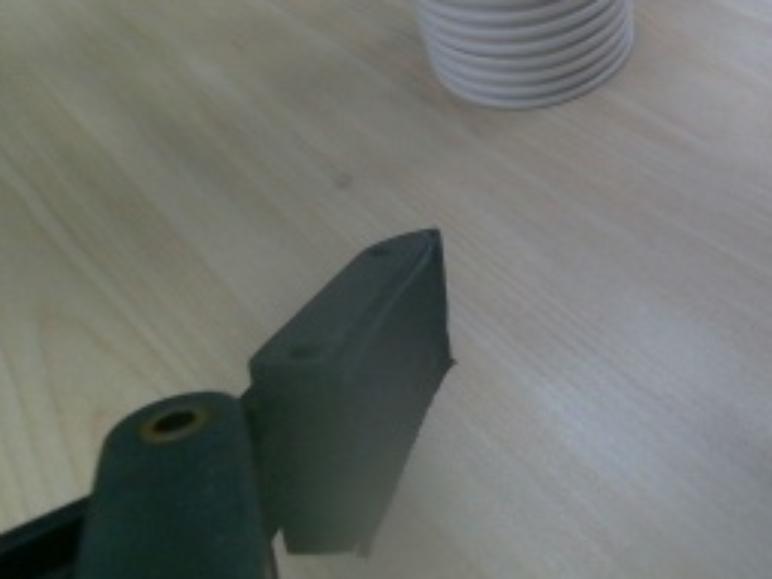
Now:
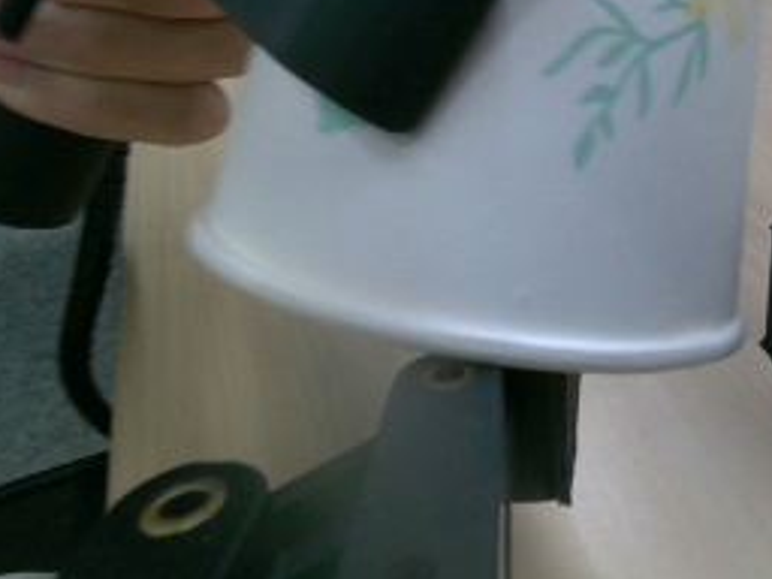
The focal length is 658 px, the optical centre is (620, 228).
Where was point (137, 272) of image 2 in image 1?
out of view
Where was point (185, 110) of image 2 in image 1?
out of view
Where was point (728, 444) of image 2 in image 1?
[283, 101]
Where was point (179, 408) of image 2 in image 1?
out of view
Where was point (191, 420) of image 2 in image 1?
out of view
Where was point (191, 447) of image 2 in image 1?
out of view
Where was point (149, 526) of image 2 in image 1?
on the gripper
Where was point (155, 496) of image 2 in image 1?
on the gripper
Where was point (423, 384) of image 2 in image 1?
on the gripper
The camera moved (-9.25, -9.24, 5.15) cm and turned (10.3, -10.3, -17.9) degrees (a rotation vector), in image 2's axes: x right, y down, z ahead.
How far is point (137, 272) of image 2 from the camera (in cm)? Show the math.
In image 1: out of view, so can't triangulate
Depth by eye ≈ 24.3 cm
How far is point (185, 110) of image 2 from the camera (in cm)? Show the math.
In image 1: out of view, so can't triangulate
Depth by eye ≈ 13.9 cm
